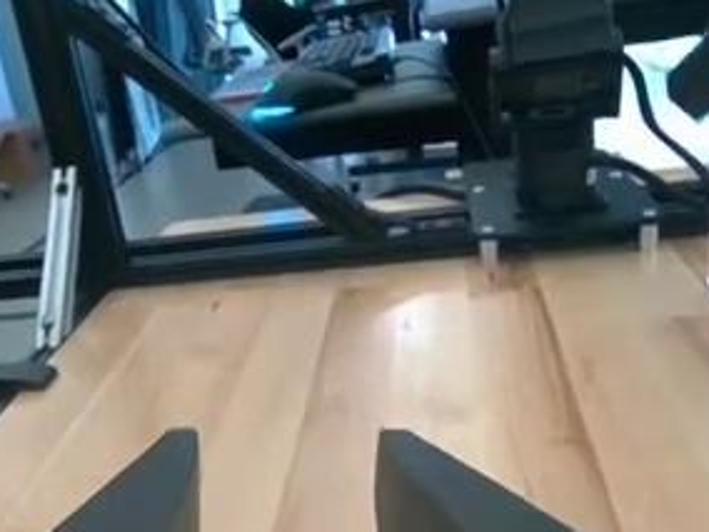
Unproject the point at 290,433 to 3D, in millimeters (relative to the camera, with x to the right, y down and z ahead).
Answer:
(-34, 87, 417)

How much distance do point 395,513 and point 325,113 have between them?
87.3 cm

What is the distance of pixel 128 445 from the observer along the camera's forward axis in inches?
16.59

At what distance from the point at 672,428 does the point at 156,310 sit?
36.6 centimetres

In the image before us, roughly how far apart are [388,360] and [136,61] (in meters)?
0.304

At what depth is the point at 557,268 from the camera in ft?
1.921

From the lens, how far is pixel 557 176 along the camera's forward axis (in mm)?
623

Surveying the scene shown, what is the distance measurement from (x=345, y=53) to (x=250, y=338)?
67.0 cm

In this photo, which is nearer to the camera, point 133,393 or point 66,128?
point 133,393

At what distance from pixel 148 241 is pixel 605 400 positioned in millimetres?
419

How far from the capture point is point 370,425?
41.8 cm

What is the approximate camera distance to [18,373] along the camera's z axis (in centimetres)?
50.7

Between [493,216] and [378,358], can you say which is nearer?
[378,358]

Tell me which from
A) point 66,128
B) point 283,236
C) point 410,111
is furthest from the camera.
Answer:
point 410,111

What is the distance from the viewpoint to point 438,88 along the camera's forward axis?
96.1cm

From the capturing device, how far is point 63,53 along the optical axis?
1.953ft

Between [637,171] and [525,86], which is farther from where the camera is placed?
[637,171]

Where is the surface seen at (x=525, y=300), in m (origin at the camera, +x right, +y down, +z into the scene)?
(0.106, 0.023, 0.543)

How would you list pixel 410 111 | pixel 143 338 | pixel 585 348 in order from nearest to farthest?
pixel 585 348 → pixel 143 338 → pixel 410 111

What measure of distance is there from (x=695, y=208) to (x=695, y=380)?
22.0 centimetres

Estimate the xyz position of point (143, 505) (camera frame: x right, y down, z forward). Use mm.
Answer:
(-20, 23, 76)

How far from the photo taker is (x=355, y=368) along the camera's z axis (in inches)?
18.93

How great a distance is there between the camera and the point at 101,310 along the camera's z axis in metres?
0.621
